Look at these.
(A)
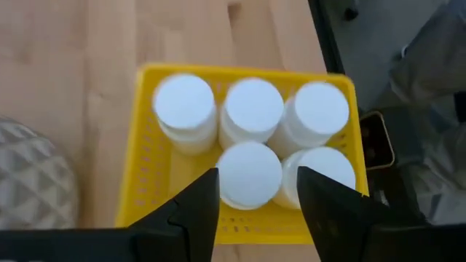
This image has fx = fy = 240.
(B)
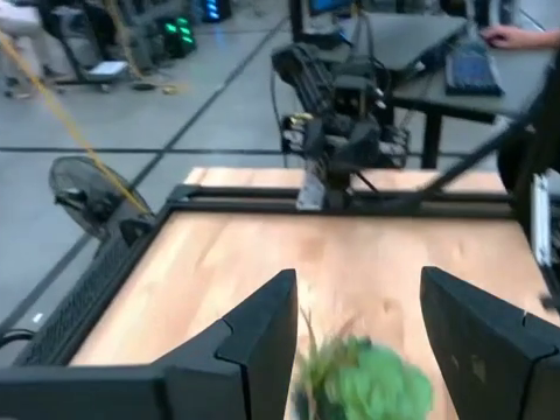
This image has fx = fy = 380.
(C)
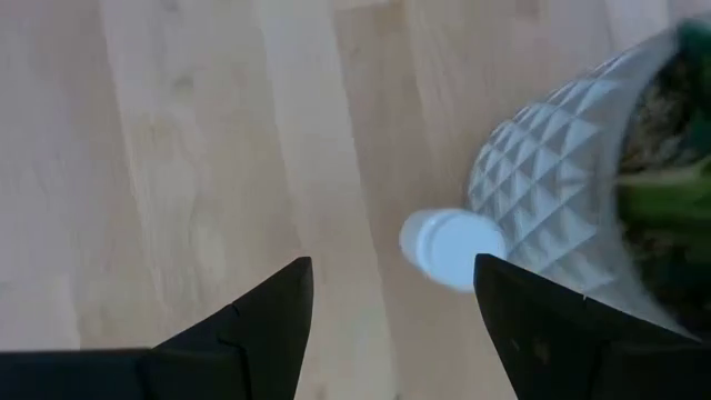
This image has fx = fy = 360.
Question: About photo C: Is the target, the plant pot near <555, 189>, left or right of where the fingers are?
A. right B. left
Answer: A

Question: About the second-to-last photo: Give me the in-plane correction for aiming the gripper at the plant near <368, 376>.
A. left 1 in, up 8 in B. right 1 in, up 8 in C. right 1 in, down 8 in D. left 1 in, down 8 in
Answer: C

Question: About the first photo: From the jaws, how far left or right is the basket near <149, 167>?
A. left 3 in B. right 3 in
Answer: A

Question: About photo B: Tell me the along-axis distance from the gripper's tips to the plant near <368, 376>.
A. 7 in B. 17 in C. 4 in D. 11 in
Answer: A

